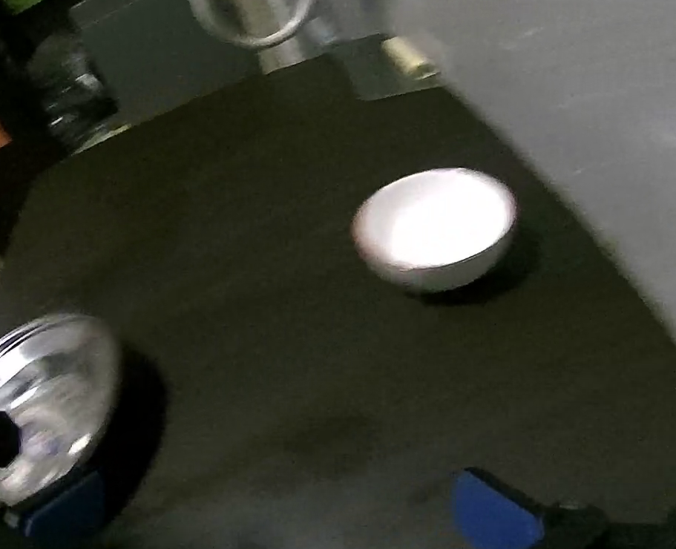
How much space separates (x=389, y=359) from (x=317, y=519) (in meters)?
0.089

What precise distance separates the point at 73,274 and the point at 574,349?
0.377m

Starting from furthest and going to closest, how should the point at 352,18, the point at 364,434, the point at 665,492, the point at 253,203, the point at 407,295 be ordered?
1. the point at 352,18
2. the point at 253,203
3. the point at 407,295
4. the point at 364,434
5. the point at 665,492

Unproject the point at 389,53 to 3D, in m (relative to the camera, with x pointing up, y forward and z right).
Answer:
(0.234, 0.550, 0.058)

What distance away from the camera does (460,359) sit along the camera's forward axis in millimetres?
263

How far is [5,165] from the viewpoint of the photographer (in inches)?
59.49

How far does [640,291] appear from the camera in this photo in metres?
0.262

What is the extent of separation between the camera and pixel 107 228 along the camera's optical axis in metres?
0.455

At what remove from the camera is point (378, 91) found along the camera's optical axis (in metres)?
0.493

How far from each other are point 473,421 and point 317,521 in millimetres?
82

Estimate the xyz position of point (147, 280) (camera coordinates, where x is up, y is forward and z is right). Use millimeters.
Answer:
(-2, 381, -137)

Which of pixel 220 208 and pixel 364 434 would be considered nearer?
pixel 364 434

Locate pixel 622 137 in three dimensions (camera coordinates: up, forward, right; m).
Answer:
(0.070, 0.239, 0.140)

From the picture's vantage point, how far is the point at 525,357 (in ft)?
0.829

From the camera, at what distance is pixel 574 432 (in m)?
0.218

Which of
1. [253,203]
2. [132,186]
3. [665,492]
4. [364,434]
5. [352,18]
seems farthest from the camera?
[352,18]

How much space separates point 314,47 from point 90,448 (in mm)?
750

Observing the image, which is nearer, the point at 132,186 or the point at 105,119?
the point at 132,186

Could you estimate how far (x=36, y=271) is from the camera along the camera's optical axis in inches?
17.48

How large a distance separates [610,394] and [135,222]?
1.262 ft

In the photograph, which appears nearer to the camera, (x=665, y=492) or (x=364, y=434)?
(x=665, y=492)

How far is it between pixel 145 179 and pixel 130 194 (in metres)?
0.023

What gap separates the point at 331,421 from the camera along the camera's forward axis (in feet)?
0.837
